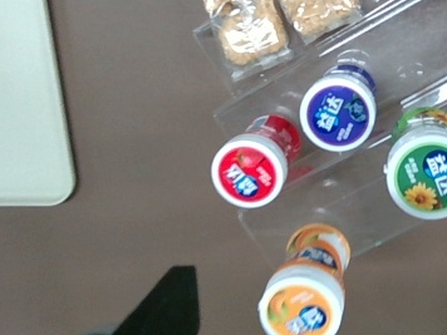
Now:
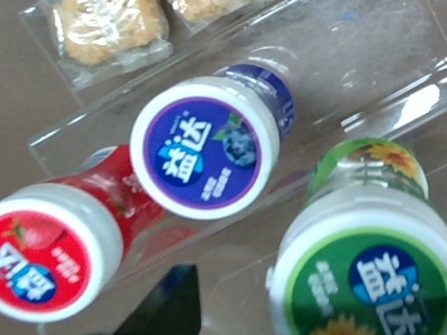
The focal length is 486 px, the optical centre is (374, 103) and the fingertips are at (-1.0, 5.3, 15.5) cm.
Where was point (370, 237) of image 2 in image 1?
[432, 147]
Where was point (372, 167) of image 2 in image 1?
[428, 120]
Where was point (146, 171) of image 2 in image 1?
[308, 125]
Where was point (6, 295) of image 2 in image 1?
[233, 192]
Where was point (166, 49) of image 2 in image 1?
[289, 54]
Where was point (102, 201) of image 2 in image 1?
[277, 143]
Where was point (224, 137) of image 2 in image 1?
[349, 106]
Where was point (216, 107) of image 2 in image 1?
[346, 90]
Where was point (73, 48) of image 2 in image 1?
[232, 54]
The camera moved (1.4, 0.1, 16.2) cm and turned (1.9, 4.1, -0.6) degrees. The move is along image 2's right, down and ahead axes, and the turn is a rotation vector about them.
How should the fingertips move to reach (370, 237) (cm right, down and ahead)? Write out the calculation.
Match in image 1: (432, 147)
Lens distortion: small
Without the rotation = (432, 147) rotated by (-1.9, -4.1, 0.6) degrees = (397, 163)
Disparity in y = 163 - 237 = -74 px
Pixels from centre = 163 - 103 = 60 px
Depth = (focal length · move down - pixels from centre · move ahead) / disparity = (486 · 0.1 - 60 · 16.2) / (-74) = (48.6 - 972) / (-74) = -923.4 / (-74) = 12.5 cm
Right of the camera = (x - centre x) · depth / focal length = (370 - 374) · 12.5 / 486 = -0.1 cm
Down from the camera = (y - centre y) · depth / focal length = (237 - 103) · 12.5 / 486 = 3.4 cm
From the fingertips = (right, down, depth) - fingertips = (-0.1, 3.4, 12.5) - (-1.0, 5.3, 15.5) = (0.9, -1.9, -3.0) cm
Would closing now pinch that exact spot? no
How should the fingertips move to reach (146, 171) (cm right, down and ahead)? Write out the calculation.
Match in image 1: (308, 125)
Lens distortion: small
Without the rotation = (308, 125) rotated by (-1.9, -4.1, 0.6) degrees = (272, 141)
Disparity in x = 272 - 146 = 126 px
Pixels from centre = 272 - 374 = -102 px
Depth = (focal length · move right - pixels from centre · move ahead) / disparity = (486 · 1.4 - (-102) · 16.2) / 126 = (680.4 - (-1652.4)) / 126 = 2332.8 / 126 = 18.5 cm
Right of the camera = (x - centre x) · depth / focal length = (146 - 374) · 18.5 / 486 = -8.7 cm
Down from the camera = (y - centre y) · depth / focal length = (171 - 103) · 18.5 / 486 = 2.6 cm
From the fingertips = (right, down, depth) - fingertips = (-8.7, 2.6, 18.5) - (-1.0, 5.3, 15.5) = (-7.7, -2.7, 3.0) cm
Would closing now pinch that exact spot? no
